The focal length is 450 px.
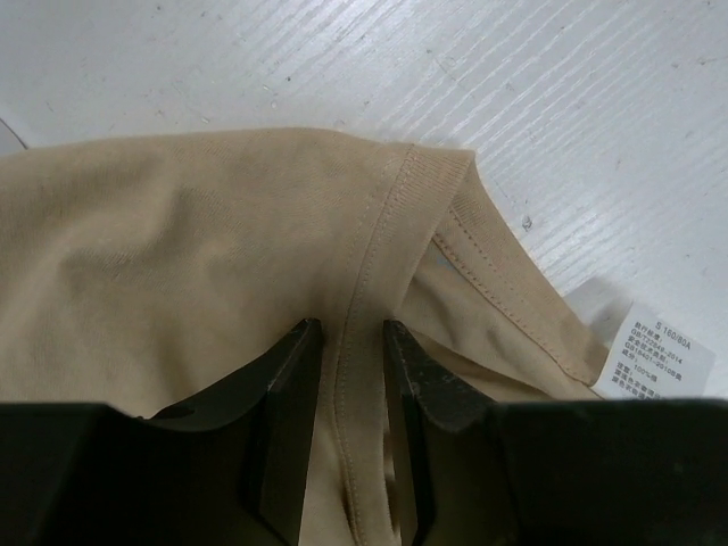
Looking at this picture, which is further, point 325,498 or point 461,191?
point 325,498

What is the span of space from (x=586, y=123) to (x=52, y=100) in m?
0.165

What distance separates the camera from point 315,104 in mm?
135

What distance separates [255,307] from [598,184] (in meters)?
0.115

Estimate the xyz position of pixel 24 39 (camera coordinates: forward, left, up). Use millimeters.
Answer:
(132, 102, 72)

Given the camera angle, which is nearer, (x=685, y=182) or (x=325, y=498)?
(x=685, y=182)

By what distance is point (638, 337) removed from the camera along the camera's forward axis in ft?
0.447

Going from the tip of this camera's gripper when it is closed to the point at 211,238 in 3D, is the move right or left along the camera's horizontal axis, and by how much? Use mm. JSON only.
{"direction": "left", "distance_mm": 42}

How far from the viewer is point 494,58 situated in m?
0.128

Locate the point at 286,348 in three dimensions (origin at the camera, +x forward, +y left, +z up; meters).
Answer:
(0.113, 0.021, -0.018)

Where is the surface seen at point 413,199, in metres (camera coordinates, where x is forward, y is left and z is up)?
(0.129, -0.013, 0.023)

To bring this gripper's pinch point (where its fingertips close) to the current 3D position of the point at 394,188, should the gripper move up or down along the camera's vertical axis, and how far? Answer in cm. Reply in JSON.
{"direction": "up", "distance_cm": 4.3}

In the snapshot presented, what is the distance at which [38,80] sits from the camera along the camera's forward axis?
13.5 cm

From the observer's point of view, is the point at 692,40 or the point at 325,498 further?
the point at 325,498

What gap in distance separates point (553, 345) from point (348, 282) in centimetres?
6.7

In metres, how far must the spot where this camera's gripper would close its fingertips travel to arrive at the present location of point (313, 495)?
0.064

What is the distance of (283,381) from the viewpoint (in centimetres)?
9.2

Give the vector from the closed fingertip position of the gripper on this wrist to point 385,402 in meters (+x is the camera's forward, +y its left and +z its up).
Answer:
(0.003, -0.012, -0.026)

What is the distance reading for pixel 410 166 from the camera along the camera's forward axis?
128mm

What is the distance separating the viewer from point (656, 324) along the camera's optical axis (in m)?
0.138

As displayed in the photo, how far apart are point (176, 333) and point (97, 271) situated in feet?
0.099

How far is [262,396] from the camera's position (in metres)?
0.083

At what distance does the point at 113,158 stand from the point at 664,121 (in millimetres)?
165

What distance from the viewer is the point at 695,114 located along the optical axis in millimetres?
131

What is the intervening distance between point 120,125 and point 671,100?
16.8cm
